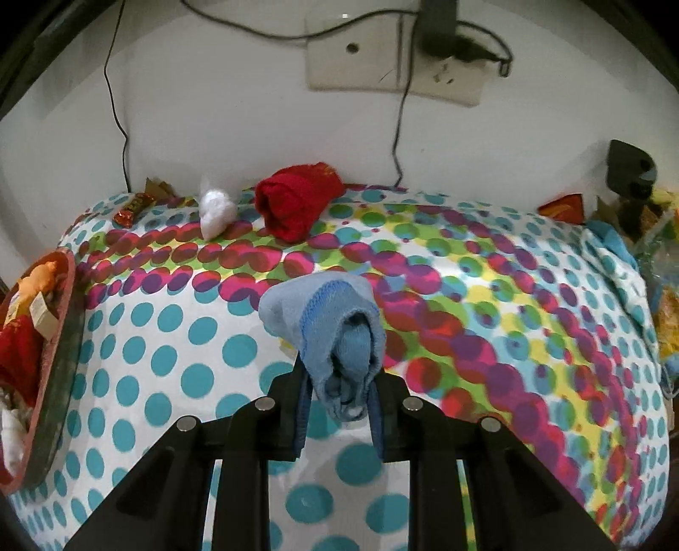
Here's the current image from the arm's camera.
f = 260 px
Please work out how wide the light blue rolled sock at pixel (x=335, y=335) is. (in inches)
Around 1.3in.
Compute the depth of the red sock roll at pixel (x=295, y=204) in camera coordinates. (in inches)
Around 8.0in.
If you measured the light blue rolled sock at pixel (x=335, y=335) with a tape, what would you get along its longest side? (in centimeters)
Around 5.1cm.
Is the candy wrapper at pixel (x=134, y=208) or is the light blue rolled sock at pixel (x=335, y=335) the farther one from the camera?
The candy wrapper.
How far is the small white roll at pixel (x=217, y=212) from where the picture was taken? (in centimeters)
Around 21.6cm.
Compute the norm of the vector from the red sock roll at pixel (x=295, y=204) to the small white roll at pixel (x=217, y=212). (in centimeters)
Around 7.8cm.
